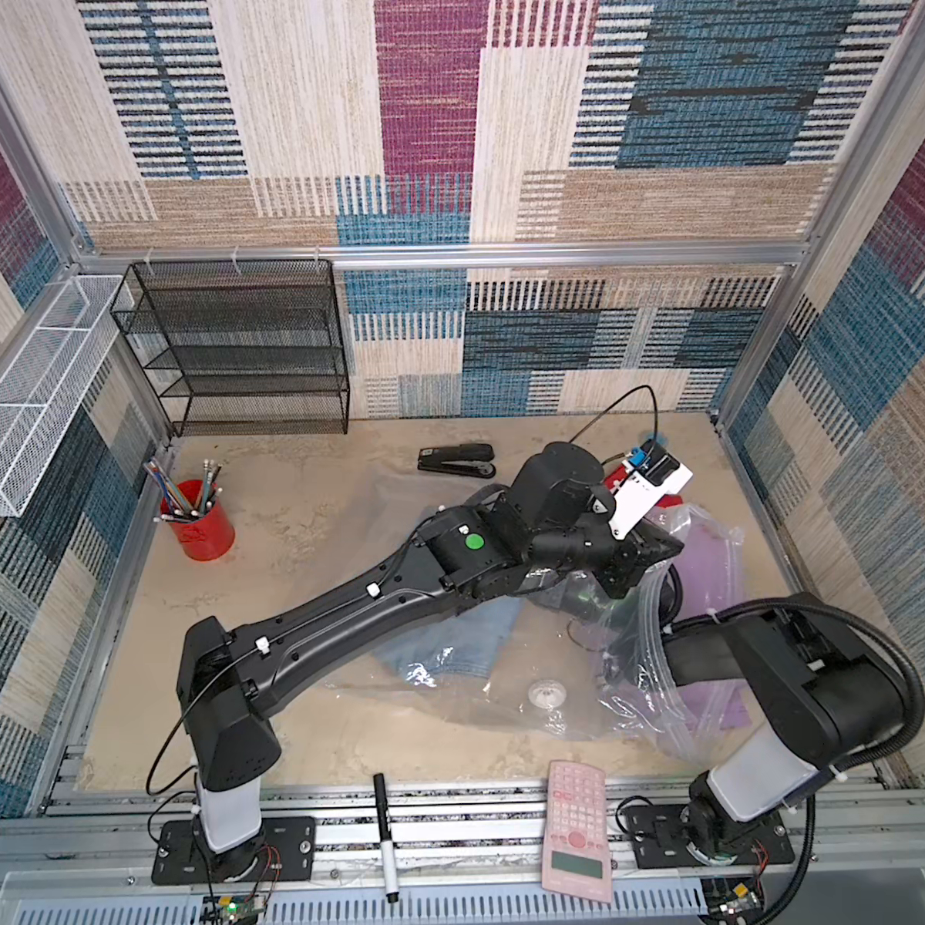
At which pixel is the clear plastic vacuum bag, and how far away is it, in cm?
(566, 651), 79.7 cm
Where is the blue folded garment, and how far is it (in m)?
(466, 644), 0.810 m
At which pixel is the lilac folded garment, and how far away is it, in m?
(714, 572), 0.773 m
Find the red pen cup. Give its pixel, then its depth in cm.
(208, 536), 98.3 cm
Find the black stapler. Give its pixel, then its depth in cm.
(438, 459), 112.7 cm
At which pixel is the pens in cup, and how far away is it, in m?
(180, 512), 0.892 m
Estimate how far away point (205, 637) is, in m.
0.452
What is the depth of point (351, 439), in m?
1.219
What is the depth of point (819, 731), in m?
0.460
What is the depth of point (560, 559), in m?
0.550
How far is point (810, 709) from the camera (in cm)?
46.8
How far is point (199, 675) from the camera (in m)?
0.450
